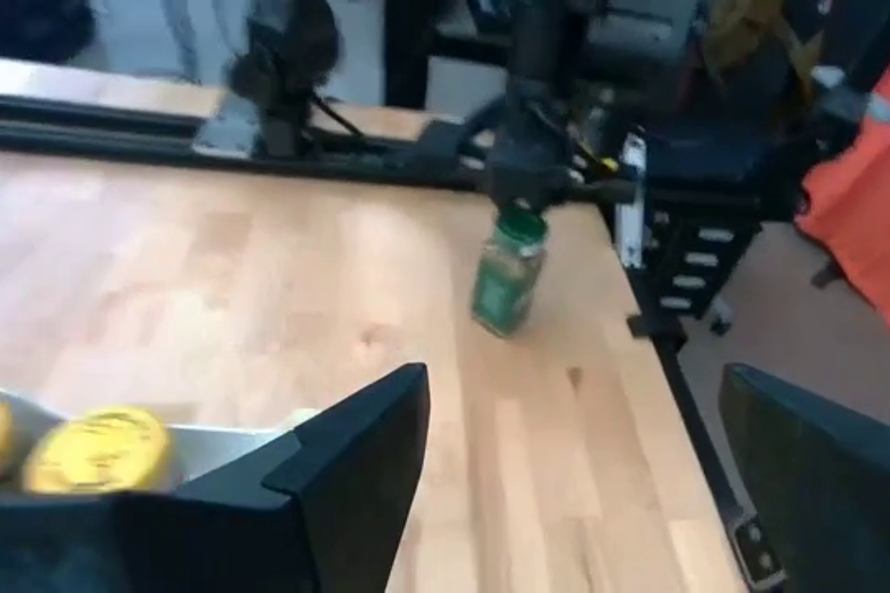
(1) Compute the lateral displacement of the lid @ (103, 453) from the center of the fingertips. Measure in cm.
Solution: About 19.2 centimeters to the left.
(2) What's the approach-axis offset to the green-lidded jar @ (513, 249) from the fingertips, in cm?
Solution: Around 32.9 centimeters to go.
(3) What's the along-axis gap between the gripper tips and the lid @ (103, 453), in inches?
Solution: I'd say 3.7 inches.
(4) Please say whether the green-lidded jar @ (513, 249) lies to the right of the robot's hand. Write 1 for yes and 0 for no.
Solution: 0
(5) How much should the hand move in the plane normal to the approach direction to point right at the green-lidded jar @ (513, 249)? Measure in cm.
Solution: Go 2.0 centimeters to the left and 5.3 centimeters down.
